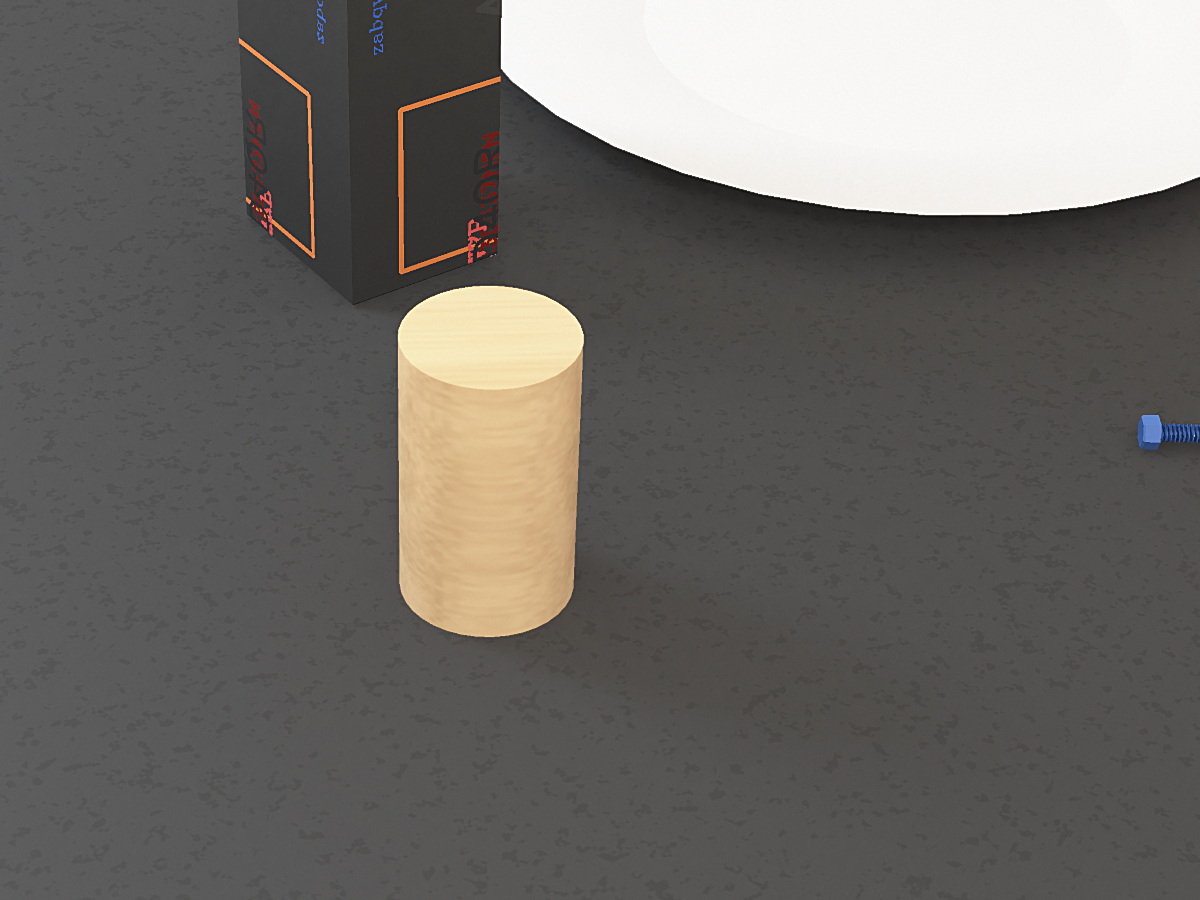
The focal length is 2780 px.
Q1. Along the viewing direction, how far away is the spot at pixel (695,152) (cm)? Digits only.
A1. 64.6

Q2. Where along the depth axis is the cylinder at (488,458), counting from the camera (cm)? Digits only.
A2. 49.8

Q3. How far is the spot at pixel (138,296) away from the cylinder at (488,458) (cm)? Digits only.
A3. 14.5

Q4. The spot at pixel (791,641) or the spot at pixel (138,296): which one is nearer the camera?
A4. spot at pixel (791,641)

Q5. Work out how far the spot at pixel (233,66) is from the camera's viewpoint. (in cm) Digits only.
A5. 69.8

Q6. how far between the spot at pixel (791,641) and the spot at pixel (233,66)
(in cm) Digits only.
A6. 25.3

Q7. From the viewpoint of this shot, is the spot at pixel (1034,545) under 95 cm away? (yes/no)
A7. yes

